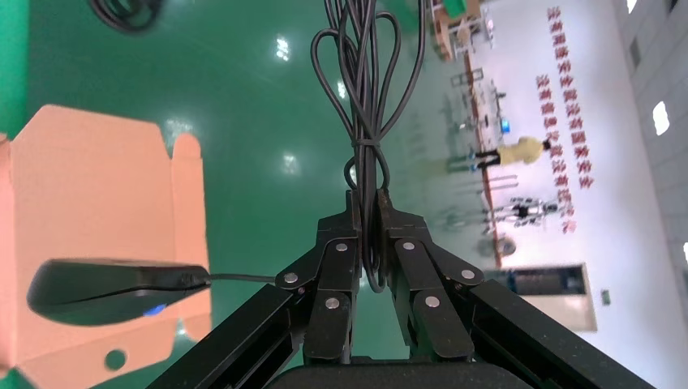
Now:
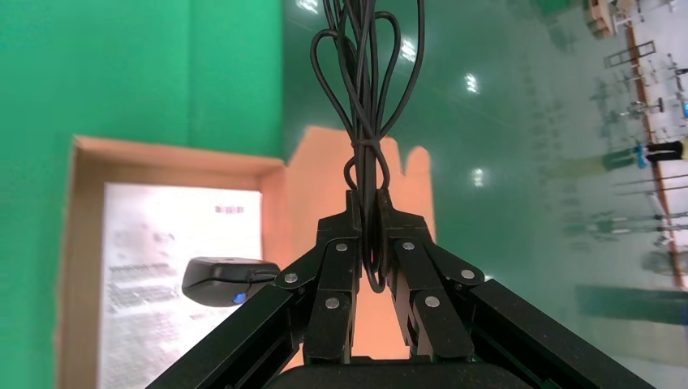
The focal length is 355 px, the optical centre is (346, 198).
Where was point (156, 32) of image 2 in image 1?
out of view
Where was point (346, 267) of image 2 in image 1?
on the gripper
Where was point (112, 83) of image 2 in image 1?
out of view
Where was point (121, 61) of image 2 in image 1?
out of view
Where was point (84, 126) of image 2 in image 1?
out of view
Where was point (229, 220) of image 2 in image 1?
out of view
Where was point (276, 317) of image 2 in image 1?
on the gripper
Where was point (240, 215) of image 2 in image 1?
out of view
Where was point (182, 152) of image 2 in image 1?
out of view
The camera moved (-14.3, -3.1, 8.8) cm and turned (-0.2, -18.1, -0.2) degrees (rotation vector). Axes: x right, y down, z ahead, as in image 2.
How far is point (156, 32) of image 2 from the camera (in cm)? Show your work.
In image 1: out of view, so can't triangulate
Estimated depth ~ 35.1 cm
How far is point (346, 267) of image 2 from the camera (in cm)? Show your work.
In image 1: it moves with the camera, so can't triangulate
Estimated depth ~ 10.5 cm
